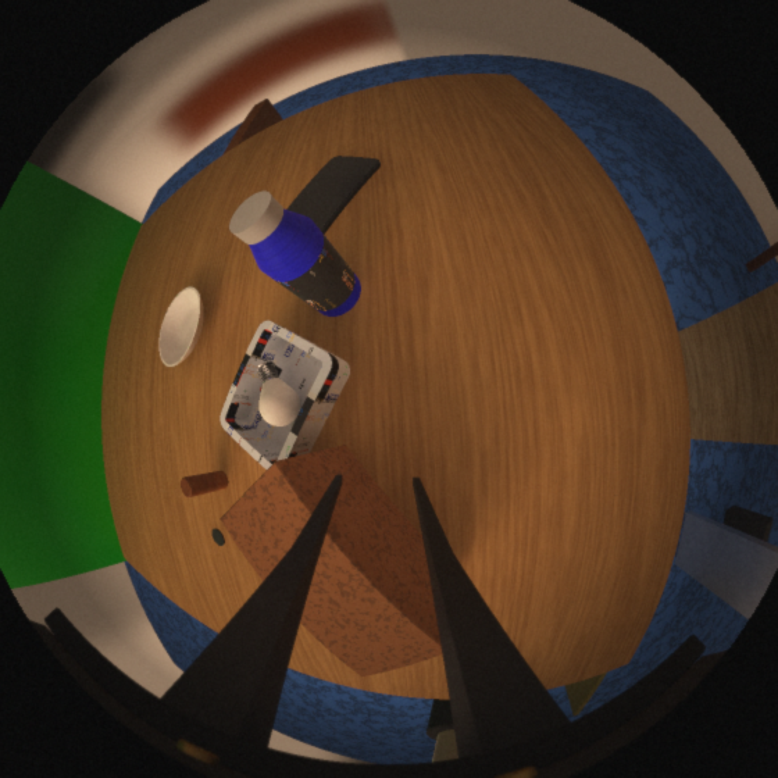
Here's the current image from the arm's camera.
1. Say whether the bowl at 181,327 is left of the gripper.
A. No B. Yes
B
2. Give the straight-line distance between the cylinder and the tool tip.
A. 0.200 m B. 0.898 m C. 0.094 m D. 0.424 m
A
3. Along the approach direction, how far must the gripper still advance to reach the tray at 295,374?
A. 0.058 m B. 0.031 m C. 0.107 m D. 0.017 m
C
4. State the distance between the gripper fingertips and the coin.
A. 0.263 m B. 0.154 m
A
5. What's the planar correction from the current tool axis to the box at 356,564?
A. 0.010 m to the left, then 0.038 m down B. 0.010 m to the left, then 0.038 m up
A
6. For the phone, give the up-or-down offset from the gripper's boresight in the wrist image.
A. 0.249 m up B. 0.249 m down
A
7. Operator check: the spot at 471,431 left or right of TCP?
A. left B. right
B
